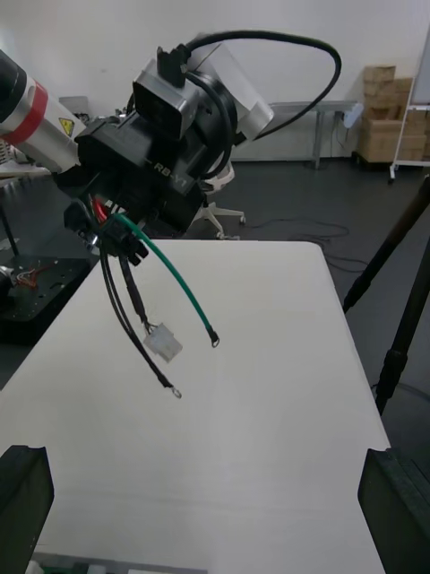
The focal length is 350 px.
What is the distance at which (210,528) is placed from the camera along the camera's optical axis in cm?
47.2

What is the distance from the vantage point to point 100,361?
29.69 inches

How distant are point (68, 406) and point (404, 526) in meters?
0.677

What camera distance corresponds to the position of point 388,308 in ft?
6.933

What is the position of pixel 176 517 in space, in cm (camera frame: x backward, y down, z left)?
(-48.5, 31.9, 4.7)

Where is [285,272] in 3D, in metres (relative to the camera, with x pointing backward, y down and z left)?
(-1.053, -0.047, -0.224)

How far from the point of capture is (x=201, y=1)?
3774 millimetres

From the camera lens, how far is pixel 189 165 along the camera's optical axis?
0.300m

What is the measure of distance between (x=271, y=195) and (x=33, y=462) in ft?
13.092

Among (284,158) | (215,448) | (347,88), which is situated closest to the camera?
(215,448)

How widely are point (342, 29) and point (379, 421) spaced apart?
15.096 feet

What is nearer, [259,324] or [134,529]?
[134,529]

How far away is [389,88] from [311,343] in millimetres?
4578

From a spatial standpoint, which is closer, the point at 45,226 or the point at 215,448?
the point at 215,448

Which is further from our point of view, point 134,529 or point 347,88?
point 347,88

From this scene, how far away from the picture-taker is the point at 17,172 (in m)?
2.598

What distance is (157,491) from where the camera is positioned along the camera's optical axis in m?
0.517

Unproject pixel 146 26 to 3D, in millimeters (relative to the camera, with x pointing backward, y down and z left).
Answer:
(-3914, -2940, 715)

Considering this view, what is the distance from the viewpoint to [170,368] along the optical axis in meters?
0.731

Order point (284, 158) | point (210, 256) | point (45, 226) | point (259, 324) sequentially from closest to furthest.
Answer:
1. point (259, 324)
2. point (210, 256)
3. point (45, 226)
4. point (284, 158)

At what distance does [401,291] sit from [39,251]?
271.9 centimetres

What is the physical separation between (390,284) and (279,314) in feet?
5.888

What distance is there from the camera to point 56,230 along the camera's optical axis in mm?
3214
